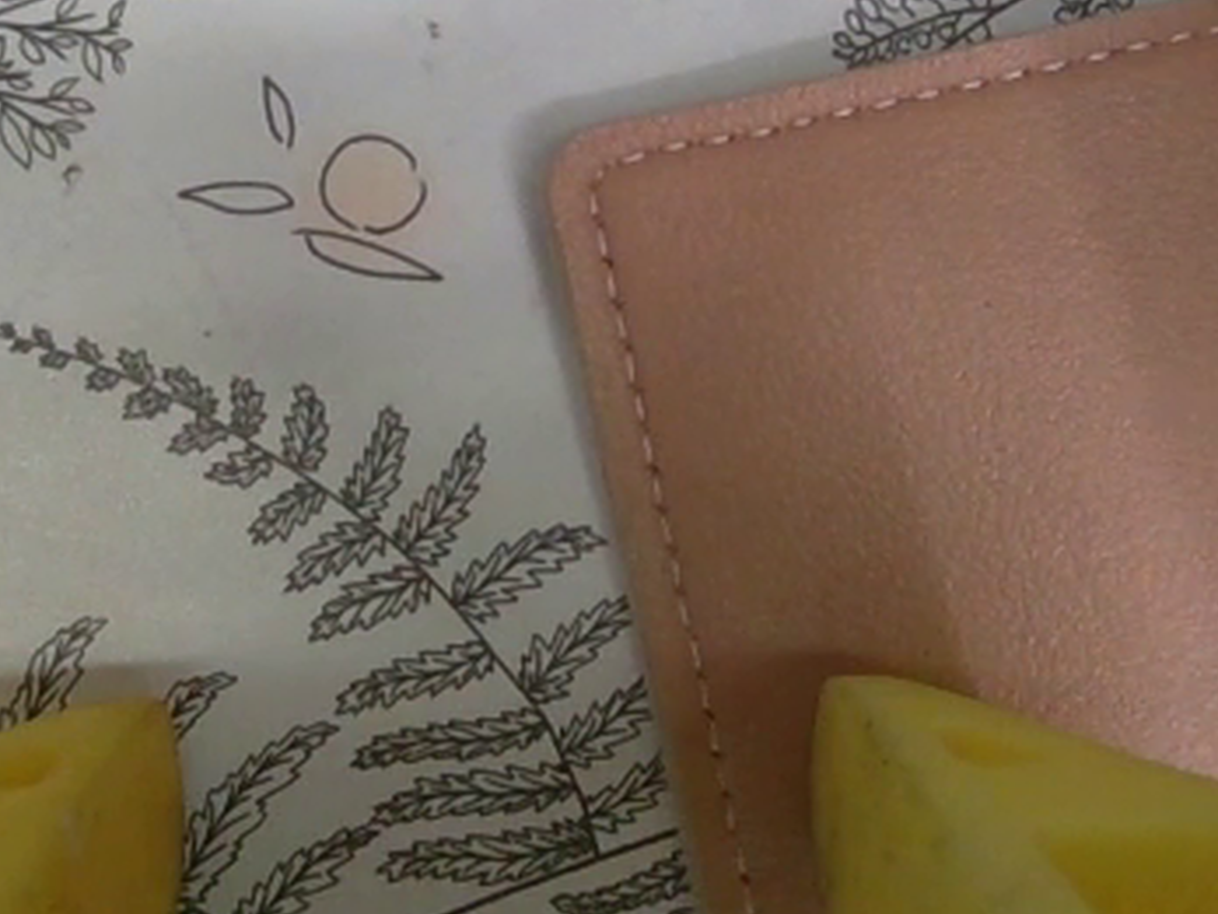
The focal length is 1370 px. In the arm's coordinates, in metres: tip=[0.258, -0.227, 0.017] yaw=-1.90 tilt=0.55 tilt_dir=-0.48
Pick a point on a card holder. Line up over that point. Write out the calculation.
Card holder: pixel (1027, 376)
Spot straight below the gripper: (496, 744)
Gap right in the picture ≈ 0.039 m
Gap up in the picture ≈ 0.026 m
Picture right, in the arm's axes = (cos(yaw), sin(yaw)) = (cos(-1.90), sin(-1.90)) = (-0.323, -0.946)
Picture up, in the arm's axes = (-sin(yaw), cos(yaw)) = (0.946, -0.323)
Move = gap right * picture right + gap up * picture up = 0.039 * (-0.323, -0.946) + 0.026 * (0.946, -0.323) = (0.012, -0.045) m
Target = tip + move = (0.258, -0.227) + (0.012, -0.045) = (0.270, -0.272) m
Distance to move = sqrt(0.012^2 + (-0.045)^2) = 0.047 m
Lined up before moving (within 0.02 m)? 0.047 >= 0.02, so no
